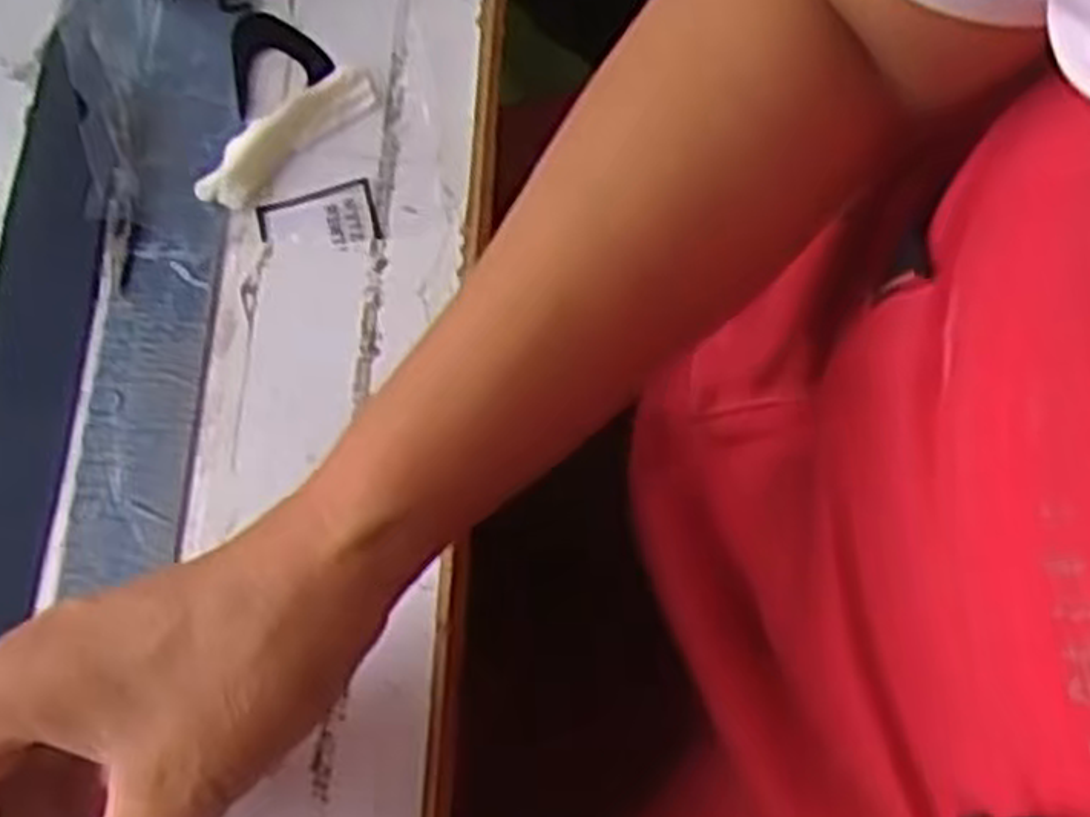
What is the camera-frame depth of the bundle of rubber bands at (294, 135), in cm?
43.8
